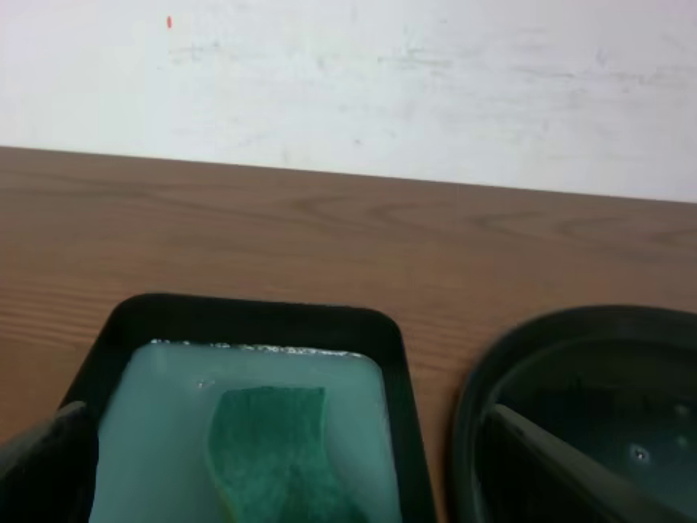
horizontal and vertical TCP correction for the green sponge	0.005m left and 0.122m down
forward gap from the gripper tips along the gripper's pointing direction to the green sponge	0.086m
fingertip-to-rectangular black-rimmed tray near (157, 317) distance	0.246m
